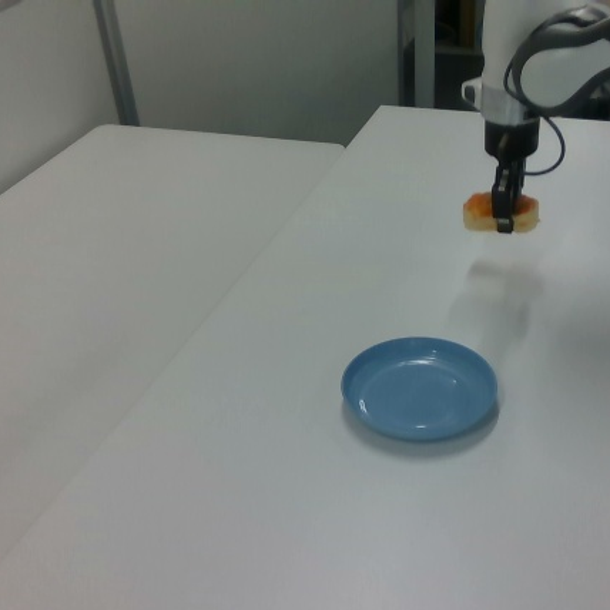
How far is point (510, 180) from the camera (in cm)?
122.4
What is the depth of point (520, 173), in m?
1.236
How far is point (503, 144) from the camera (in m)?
1.199
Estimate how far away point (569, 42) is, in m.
0.994
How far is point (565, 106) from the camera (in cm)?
103.1
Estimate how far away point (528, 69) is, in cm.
102.3
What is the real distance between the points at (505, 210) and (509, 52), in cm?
23.0
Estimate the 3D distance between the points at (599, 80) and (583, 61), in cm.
2.9
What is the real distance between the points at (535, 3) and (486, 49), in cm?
8.3
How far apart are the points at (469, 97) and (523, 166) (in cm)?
12.6
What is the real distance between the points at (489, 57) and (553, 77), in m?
0.148
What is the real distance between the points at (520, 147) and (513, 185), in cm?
6.5
